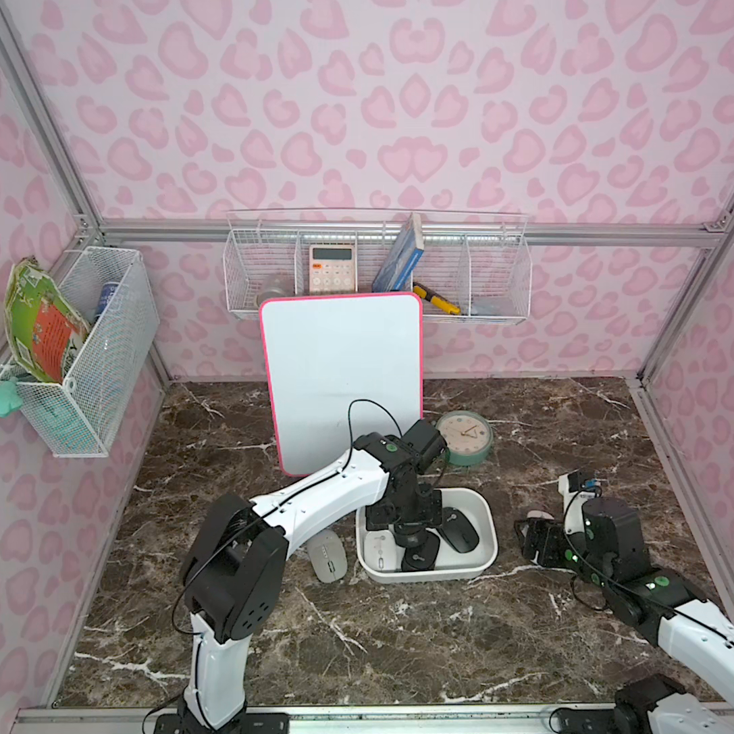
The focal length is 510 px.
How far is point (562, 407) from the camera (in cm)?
117.1
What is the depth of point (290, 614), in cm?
87.6
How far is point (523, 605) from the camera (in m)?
0.881
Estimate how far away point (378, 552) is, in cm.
91.4
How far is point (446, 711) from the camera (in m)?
0.780
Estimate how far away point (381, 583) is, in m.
0.907
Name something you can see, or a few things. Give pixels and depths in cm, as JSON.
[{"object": "black mouse rounded", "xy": [456, 530], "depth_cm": 94.8}]
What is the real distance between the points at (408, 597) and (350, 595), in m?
0.103
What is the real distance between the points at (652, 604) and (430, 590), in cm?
40.4
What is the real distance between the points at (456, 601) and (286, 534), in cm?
48.5
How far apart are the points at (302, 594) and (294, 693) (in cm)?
15.7
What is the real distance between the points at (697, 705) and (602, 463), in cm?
52.7
